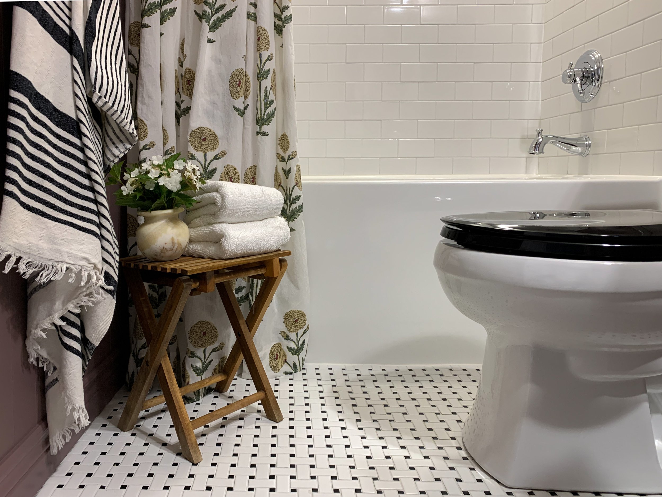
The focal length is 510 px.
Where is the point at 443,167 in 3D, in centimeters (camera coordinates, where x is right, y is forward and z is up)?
(53, 240, 38)

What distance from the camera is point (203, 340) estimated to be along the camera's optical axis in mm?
1424

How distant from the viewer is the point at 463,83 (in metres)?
2.35

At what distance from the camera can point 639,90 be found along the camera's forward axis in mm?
1680

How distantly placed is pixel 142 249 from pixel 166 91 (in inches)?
19.4

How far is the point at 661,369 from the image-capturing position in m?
0.92

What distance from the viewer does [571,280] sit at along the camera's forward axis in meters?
0.84

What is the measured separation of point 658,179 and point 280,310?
1.22m

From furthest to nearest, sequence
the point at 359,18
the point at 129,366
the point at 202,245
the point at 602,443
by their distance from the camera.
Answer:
the point at 359,18 > the point at 129,366 > the point at 202,245 > the point at 602,443

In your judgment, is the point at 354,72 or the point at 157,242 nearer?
the point at 157,242

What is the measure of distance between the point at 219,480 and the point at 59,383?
14.3 inches

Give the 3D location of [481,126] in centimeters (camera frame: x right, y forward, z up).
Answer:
(71, 238, 57)

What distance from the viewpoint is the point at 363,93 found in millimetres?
2340

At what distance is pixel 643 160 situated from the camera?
5.48 feet

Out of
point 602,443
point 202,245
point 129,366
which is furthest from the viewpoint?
point 129,366

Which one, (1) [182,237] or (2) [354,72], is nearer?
(1) [182,237]

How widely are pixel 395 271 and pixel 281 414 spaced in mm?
586

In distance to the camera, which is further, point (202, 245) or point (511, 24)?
point (511, 24)

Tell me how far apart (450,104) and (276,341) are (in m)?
1.43

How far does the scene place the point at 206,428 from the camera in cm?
122

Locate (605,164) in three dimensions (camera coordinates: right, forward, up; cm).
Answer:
(102, 187, 31)

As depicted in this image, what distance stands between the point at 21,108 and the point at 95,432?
2.51ft

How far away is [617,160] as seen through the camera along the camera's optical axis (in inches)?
70.7
